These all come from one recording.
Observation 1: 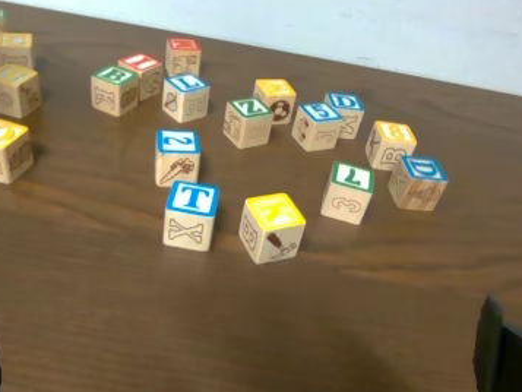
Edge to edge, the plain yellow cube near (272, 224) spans 0.044 m.
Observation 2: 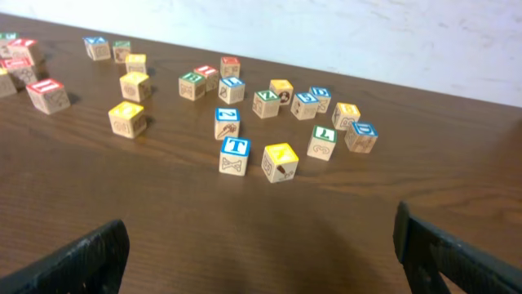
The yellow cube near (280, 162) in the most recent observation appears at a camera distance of 0.281 m.
